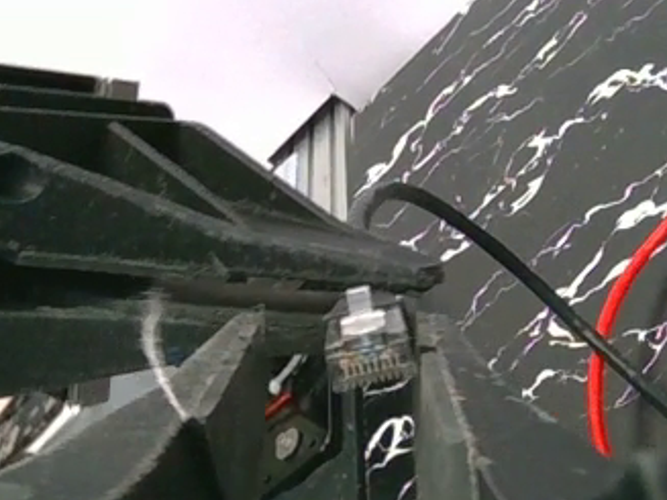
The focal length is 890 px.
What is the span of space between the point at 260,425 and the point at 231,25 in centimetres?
68.0

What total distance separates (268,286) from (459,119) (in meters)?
0.450

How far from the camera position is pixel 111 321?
0.163m

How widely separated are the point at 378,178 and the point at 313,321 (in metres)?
0.486

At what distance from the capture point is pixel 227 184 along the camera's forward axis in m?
0.205

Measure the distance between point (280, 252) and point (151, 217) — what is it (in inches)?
0.94

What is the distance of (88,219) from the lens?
158 millimetres

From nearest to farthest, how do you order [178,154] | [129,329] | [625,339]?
[129,329] → [178,154] → [625,339]

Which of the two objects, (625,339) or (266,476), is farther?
(266,476)

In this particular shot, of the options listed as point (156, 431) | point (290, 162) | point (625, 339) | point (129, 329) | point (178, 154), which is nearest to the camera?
point (156, 431)

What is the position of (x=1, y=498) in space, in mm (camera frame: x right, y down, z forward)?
(-26, 20, 72)

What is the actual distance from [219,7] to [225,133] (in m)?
0.123

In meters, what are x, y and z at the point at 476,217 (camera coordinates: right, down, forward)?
(0.084, -0.019, 0.512)

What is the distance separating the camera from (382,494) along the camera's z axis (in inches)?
17.28

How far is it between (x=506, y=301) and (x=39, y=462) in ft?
1.233

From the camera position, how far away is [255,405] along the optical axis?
124 mm

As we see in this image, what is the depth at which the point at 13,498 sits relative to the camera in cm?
7.2

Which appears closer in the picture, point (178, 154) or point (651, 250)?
point (178, 154)

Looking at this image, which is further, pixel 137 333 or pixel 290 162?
pixel 290 162

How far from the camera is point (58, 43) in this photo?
77.9 centimetres

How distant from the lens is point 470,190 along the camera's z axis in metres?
0.536

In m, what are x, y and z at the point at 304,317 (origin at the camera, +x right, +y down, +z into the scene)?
(-0.005, 0.013, 0.171)

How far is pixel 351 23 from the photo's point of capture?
76.3cm
